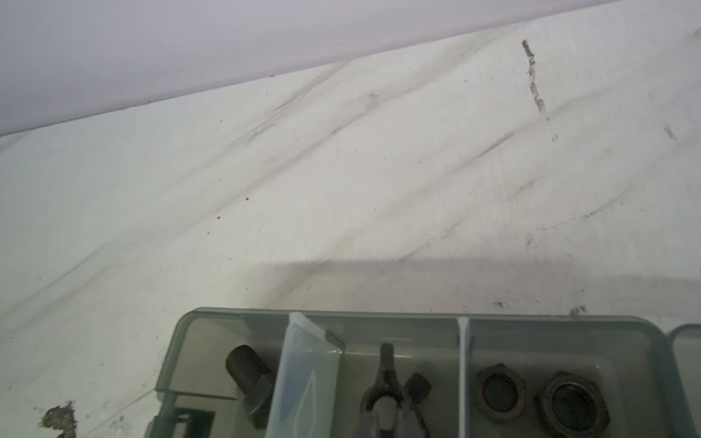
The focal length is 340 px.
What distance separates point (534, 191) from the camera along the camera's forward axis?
0.19m

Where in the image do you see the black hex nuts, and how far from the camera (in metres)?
[501,394], 0.140 metres

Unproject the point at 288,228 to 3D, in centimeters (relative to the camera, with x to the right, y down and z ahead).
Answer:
(-4.1, 0.6, 23.7)

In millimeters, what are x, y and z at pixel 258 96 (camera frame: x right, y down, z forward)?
(-81, -102, 321)

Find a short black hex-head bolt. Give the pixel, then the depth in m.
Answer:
(248,378), 0.172 m

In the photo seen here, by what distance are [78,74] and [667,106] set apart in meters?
0.53

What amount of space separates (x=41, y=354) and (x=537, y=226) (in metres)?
0.33

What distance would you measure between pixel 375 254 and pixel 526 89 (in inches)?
5.94

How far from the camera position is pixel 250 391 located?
162 millimetres

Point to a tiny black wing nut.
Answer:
[385,370]

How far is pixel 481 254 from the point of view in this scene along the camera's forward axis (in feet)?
0.60

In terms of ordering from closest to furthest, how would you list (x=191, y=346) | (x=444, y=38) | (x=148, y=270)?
(x=191, y=346) < (x=148, y=270) < (x=444, y=38)

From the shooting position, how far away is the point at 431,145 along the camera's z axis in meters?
0.23

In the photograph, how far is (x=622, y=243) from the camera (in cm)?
16.2

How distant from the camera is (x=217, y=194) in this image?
0.28m

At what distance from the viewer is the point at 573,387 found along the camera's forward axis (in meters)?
0.13

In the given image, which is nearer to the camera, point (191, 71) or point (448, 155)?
point (448, 155)

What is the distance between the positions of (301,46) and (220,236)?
19.4 cm

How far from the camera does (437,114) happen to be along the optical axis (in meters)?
0.24

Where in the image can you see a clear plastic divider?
(298, 415)

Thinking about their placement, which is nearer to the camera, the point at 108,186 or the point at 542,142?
the point at 542,142
